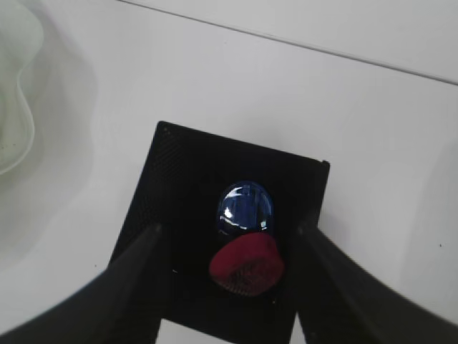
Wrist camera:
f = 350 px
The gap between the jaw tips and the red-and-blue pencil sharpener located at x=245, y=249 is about 0.9 centimeters.
